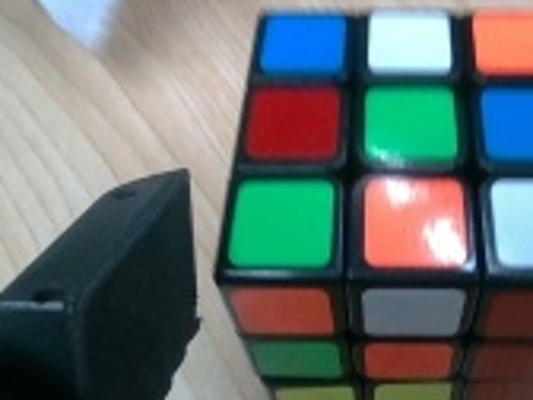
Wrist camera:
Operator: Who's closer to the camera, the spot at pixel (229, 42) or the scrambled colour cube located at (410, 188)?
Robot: the scrambled colour cube located at (410, 188)
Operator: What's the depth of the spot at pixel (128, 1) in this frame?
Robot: about 22.5 cm
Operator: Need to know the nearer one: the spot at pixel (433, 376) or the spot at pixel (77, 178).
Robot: the spot at pixel (433, 376)
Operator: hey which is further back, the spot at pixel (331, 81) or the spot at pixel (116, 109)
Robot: the spot at pixel (116, 109)
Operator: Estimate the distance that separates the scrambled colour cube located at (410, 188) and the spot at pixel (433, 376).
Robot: about 3.9 cm
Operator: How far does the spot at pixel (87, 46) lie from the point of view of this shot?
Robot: about 21.2 cm
